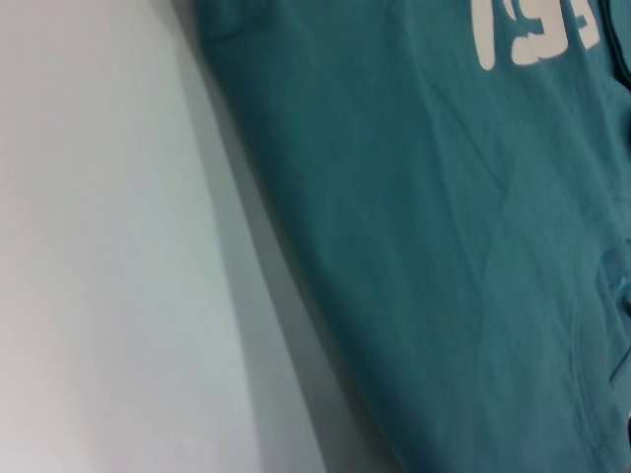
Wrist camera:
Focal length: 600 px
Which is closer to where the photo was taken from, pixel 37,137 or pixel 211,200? Pixel 37,137.
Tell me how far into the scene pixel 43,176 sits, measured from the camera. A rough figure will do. 13 cm.
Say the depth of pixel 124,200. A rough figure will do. 14 cm.
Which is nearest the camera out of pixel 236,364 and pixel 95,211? Pixel 95,211.
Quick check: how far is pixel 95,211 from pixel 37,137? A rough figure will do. 2 cm.
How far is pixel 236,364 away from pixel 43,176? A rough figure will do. 7 cm.
